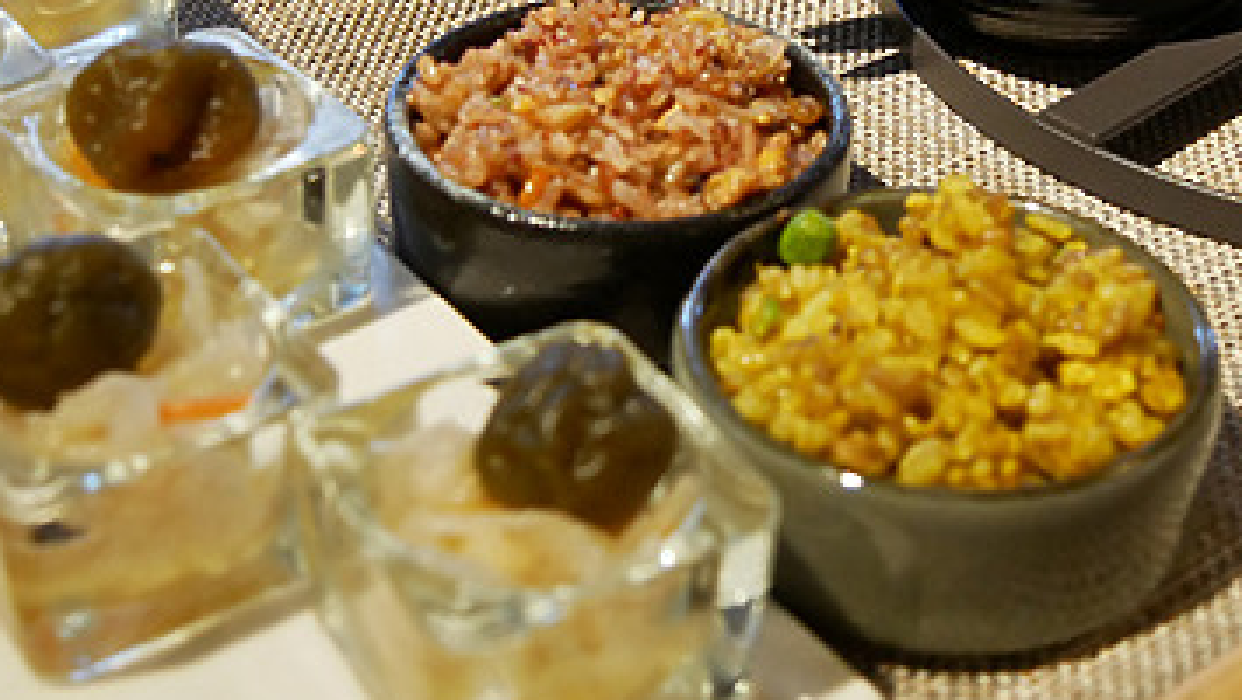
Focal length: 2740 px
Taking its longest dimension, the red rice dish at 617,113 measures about 8.1 cm.
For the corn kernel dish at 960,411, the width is 8.9 cm.
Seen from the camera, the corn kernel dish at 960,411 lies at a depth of 44.7 cm.
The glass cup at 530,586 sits 41.1 cm from the camera.
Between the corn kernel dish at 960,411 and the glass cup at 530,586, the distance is 8.0 cm.
